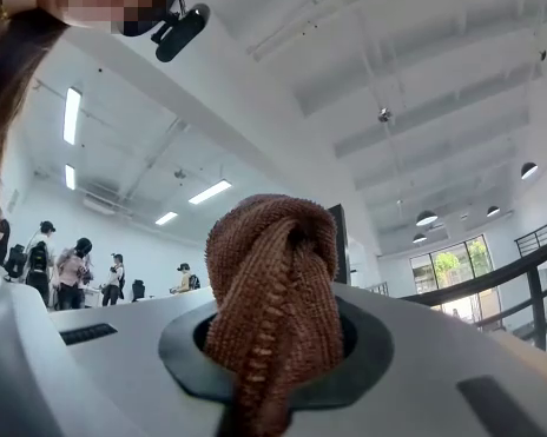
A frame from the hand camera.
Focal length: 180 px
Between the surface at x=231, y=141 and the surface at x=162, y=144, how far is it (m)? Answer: 2.67 metres.
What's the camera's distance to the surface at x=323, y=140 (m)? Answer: 3.11 metres.
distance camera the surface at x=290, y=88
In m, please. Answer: 2.16 metres.
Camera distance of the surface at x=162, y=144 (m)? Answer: 3.00 metres.
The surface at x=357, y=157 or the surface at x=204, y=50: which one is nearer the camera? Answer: The surface at x=204, y=50.
